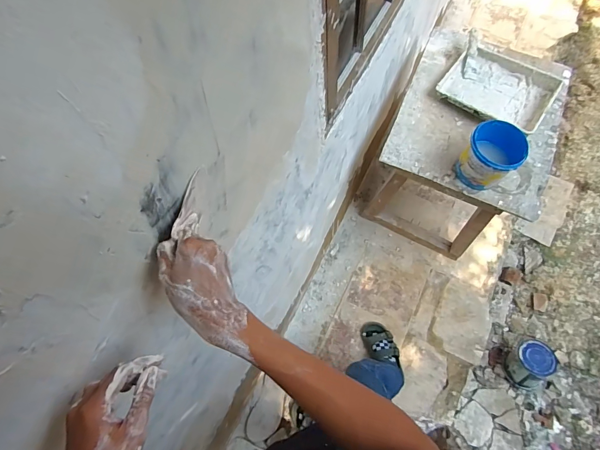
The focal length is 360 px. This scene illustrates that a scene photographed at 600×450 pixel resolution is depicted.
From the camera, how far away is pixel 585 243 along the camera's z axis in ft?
5.642

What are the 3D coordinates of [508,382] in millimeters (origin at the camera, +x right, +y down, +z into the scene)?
(911, 687, 1495)

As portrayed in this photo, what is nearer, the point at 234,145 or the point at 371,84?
the point at 234,145

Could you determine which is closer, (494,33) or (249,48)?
(249,48)

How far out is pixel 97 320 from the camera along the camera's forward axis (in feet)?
1.347

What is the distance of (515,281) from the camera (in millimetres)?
1658

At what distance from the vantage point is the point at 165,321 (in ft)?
1.785

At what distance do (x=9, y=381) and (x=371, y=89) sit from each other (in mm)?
1097

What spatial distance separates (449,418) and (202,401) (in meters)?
1.054

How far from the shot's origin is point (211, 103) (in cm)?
43.1

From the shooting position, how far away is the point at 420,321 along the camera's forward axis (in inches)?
58.41

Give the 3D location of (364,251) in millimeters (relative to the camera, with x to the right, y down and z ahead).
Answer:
(293, 120, 1598)

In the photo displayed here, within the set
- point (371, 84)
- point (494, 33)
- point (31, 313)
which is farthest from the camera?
point (494, 33)

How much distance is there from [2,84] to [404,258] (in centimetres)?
150.2

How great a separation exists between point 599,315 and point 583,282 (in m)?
0.166

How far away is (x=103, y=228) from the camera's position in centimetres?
36.0

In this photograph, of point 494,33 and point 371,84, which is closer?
point 371,84

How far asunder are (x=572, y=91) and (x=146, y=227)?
8.715 feet

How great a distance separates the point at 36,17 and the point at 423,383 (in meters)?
1.540

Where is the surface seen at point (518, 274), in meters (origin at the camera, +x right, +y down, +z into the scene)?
(1.067, 0.242, 1.666)

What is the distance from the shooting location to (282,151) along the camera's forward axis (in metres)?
0.696

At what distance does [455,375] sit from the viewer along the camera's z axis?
4.665ft

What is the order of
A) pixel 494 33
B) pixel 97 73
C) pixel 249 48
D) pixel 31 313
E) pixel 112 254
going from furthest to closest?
pixel 494 33 → pixel 249 48 → pixel 112 254 → pixel 31 313 → pixel 97 73
